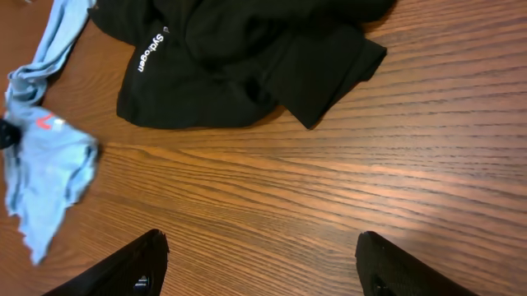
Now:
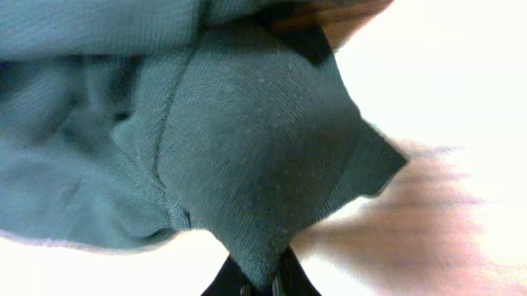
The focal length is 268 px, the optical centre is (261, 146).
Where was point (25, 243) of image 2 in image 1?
[176, 137]
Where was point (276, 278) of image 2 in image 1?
on the gripper
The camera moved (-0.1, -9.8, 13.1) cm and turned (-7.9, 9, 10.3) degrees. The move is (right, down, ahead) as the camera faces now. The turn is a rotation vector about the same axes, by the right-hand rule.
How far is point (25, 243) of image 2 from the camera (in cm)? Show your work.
Match in image 1: (176, 137)
Lens distortion: small
Corrected for the turn = (176, 137) rotated by (7.9, -9, -10.3) degrees = (122, 119)
Shift in y = 119 − 243 = -124 px
Pixels from centre = 119 − 146 = -27 px
Depth = (focal length × move down − pixels from centre × move ahead) / shift = (268 × (-9.8) − (-27) × 13.1) / (-124) = (-2626.4 − (-353.7)) / (-124) = -2272.7 / (-124) = 18.3 cm
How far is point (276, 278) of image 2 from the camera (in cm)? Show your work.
Match in image 1: it moves with the camera, so can't triangulate
Depth by eye ≈ 6.1 cm
